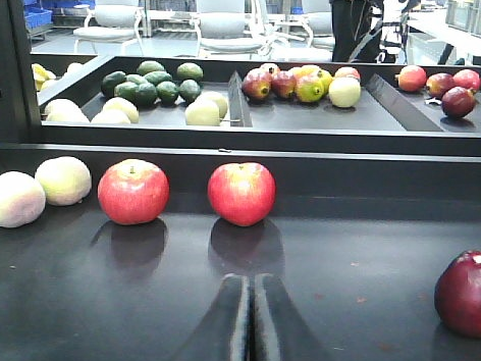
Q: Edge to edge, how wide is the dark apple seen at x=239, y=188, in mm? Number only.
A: 96
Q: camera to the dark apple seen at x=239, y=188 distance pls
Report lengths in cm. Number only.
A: 70.3
